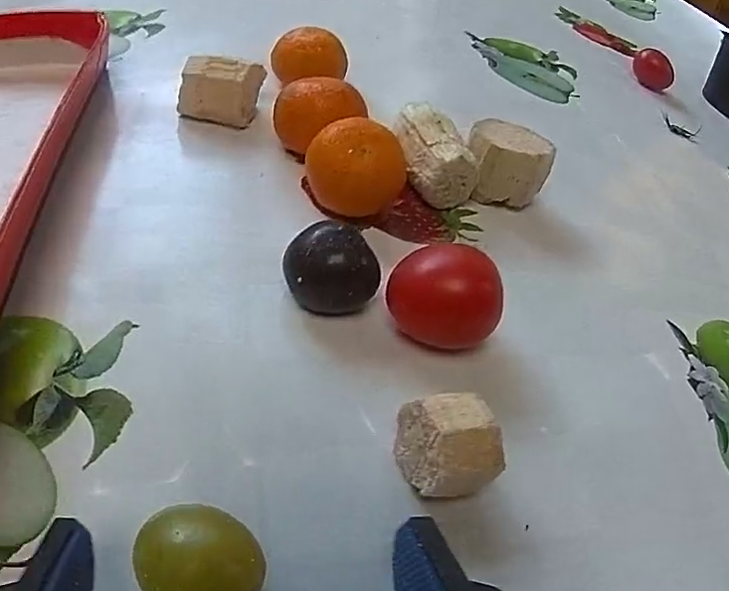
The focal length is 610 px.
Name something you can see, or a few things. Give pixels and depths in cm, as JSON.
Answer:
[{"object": "green grape", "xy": [200, 564], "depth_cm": 10.4}]

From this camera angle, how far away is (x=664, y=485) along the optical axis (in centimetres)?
16.9

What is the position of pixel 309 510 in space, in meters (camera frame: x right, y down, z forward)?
(-0.012, 0.051, 0.141)

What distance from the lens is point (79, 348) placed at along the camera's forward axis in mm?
158

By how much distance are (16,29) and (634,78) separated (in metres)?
0.413

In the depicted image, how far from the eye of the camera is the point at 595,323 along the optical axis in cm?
21.1

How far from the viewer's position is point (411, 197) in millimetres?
239

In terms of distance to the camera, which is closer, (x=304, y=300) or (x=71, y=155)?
(x=304, y=300)

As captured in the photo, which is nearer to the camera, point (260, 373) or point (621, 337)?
point (260, 373)

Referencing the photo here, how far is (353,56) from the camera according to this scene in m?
0.323

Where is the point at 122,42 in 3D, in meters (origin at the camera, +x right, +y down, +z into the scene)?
(-0.125, -0.144, 0.300)

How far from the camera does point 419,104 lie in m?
0.235

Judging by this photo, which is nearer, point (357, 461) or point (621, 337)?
point (357, 461)

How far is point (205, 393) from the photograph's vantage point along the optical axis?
0.516ft

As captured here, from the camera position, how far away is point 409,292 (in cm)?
17.2

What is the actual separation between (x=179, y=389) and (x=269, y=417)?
0.025 m

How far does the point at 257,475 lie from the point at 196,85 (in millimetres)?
168

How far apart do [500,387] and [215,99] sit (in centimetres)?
16.0
